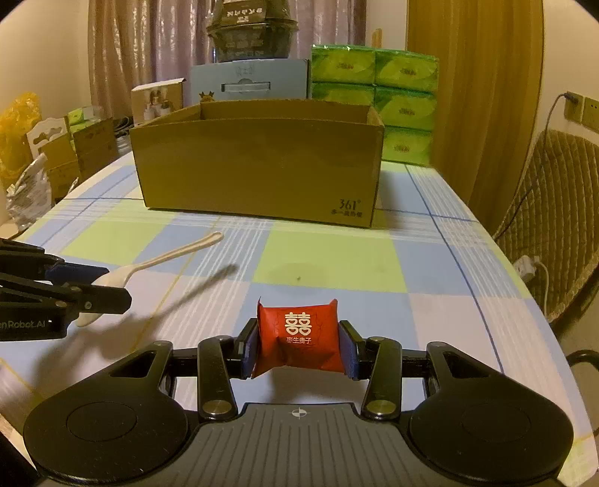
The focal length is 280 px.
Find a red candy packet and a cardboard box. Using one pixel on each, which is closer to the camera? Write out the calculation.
Red candy packet: at (296, 337), depth ~ 10.6 cm
Cardboard box: at (296, 159), depth ~ 30.3 cm
Compare the depths: 10.6 < 30.3
Closer to the camera: red candy packet
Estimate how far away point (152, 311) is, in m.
0.225
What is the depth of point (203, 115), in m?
0.484
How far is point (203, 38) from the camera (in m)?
1.156
